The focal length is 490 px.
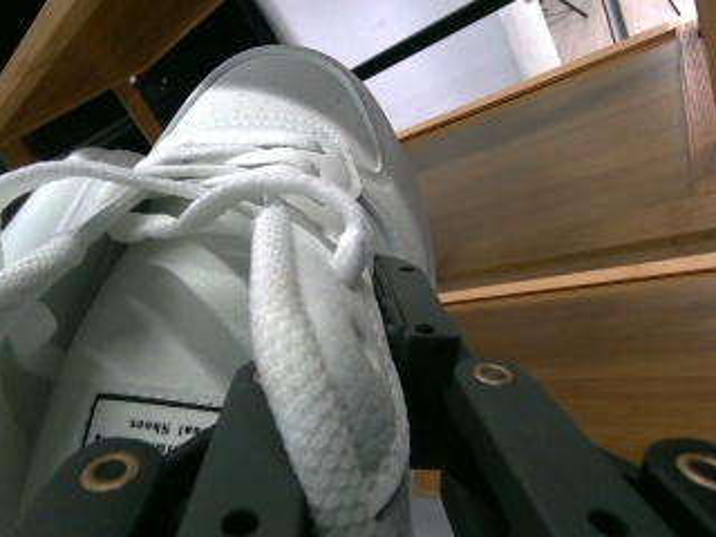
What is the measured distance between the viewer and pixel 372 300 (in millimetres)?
93

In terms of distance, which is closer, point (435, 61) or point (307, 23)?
point (307, 23)

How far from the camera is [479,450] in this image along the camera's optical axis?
65 millimetres

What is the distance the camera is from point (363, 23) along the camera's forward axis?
1359 mm

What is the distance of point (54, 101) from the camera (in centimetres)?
34.8

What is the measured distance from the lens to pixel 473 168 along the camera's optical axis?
0.299 m

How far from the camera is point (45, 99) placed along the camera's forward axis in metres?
0.325

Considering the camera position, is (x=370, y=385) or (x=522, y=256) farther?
(x=522, y=256)

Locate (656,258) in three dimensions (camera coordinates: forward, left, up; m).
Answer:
(0.170, -0.098, 0.003)

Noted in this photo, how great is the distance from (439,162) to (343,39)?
1.230m

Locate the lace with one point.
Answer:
(309, 347)

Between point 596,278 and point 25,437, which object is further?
point 596,278

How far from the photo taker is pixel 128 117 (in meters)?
1.333

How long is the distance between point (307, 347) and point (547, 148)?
242mm

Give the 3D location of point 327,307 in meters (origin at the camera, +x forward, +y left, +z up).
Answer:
(0.075, 0.005, -0.006)

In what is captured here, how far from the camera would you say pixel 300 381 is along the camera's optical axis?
63 mm

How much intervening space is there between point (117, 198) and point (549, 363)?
361 millimetres

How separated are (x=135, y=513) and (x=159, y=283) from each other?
2.85 inches
